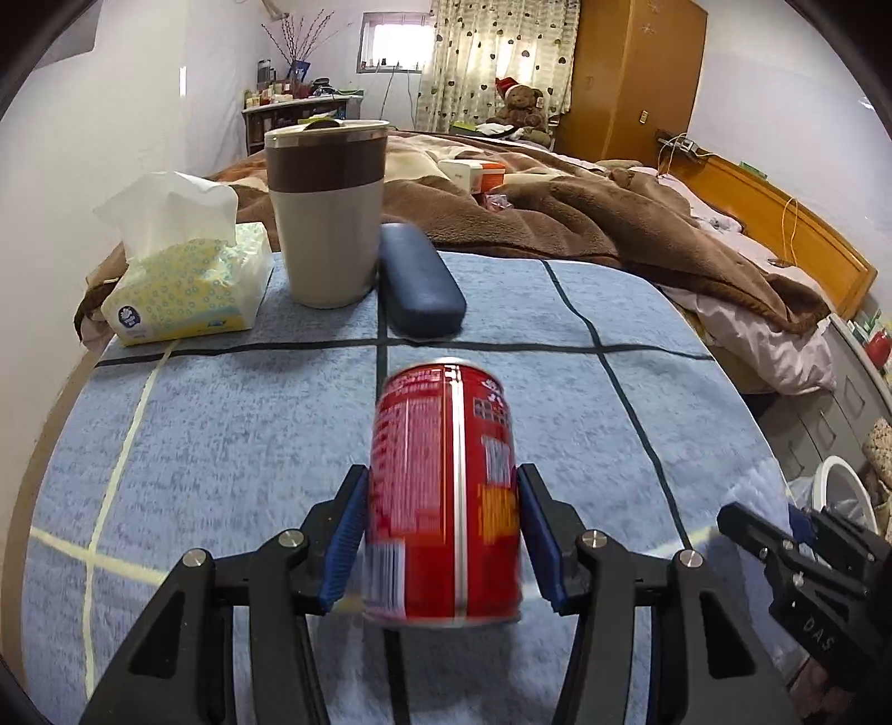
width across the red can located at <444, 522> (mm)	43
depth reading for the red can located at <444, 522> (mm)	82
